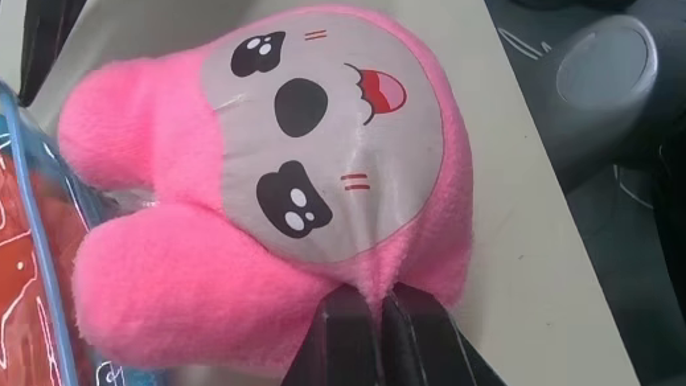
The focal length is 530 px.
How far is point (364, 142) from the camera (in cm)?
9.5
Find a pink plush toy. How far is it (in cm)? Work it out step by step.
Location: (296, 144)
Endpoints: (79, 254), (466, 138)
Size in the image = √((466 - 79)² + (254 - 138)²) = 404 px
Physical size ≈ 7.8 cm
Distance = focal length · physical size / size in the image = 530 · 7.8 / 404 = 10.2 cm
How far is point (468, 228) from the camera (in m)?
0.107
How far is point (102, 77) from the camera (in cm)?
12.0
